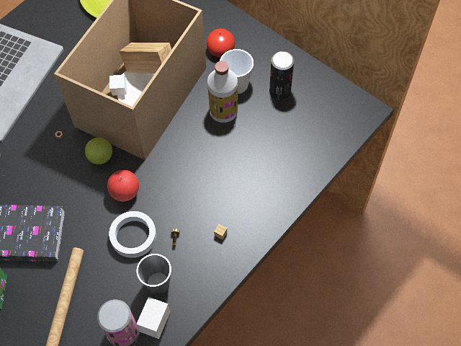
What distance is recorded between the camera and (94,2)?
1933 mm

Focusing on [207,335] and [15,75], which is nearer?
[15,75]

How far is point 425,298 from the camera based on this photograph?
2174 millimetres

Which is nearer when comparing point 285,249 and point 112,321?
point 112,321

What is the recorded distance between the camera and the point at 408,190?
7.681 ft

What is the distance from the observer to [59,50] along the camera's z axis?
1.855 m

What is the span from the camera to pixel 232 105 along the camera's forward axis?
1710 mm

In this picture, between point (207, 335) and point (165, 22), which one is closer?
point (165, 22)

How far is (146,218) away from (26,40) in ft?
2.010

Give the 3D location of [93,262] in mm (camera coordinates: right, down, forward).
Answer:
(-302, 197, 1598)

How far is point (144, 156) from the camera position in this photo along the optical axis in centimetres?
170.2

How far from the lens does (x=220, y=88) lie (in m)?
1.644

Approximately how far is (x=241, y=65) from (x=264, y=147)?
8.67 inches

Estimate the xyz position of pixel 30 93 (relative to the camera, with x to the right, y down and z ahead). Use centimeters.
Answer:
(-49.4, -19.7, 179.5)

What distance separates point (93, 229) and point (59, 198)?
0.378 ft

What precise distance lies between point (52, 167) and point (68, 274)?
0.930ft

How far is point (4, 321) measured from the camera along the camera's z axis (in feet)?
5.051
